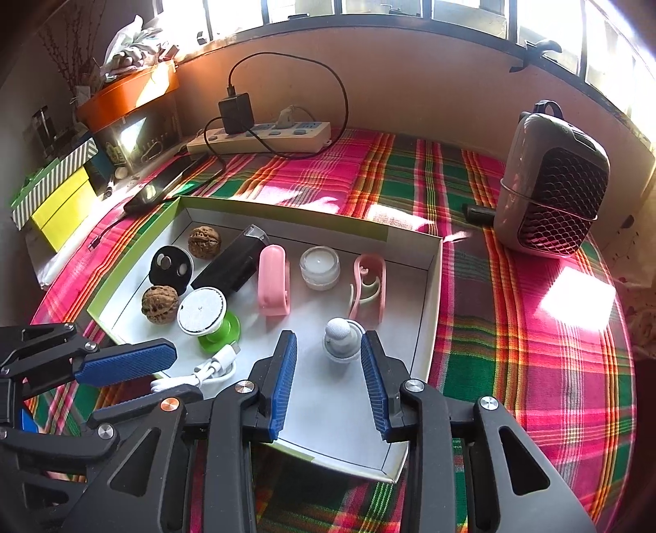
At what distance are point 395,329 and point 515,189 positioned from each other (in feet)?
0.50

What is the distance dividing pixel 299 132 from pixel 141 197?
0.25 meters

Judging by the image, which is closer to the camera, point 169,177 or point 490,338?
point 490,338

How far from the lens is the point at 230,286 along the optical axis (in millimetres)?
165

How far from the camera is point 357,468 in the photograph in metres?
0.10

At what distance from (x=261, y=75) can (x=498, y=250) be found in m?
0.48

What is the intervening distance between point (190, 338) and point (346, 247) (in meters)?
0.14

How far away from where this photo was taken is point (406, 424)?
64 mm

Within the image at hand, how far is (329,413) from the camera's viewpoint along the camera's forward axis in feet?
0.41

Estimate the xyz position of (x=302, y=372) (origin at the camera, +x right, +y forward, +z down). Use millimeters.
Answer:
(-14, 143, 58)

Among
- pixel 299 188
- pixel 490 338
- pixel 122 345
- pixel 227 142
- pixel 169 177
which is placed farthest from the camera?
pixel 227 142

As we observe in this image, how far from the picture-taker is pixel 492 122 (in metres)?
0.29

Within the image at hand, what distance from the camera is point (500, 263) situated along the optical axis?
0.609 feet

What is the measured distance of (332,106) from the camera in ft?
1.22

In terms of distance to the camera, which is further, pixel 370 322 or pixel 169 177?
pixel 169 177

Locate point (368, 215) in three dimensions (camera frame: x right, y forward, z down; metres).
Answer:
(0.039, 0.224, -0.055)

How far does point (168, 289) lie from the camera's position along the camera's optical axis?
0.531ft

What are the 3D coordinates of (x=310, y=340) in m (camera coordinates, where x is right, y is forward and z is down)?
(-0.010, 0.155, 0.041)

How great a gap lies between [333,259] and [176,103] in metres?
0.58

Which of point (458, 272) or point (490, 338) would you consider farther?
point (458, 272)

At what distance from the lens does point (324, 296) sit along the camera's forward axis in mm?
174

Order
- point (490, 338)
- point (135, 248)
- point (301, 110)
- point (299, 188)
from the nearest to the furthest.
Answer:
point (490, 338) < point (135, 248) < point (299, 188) < point (301, 110)
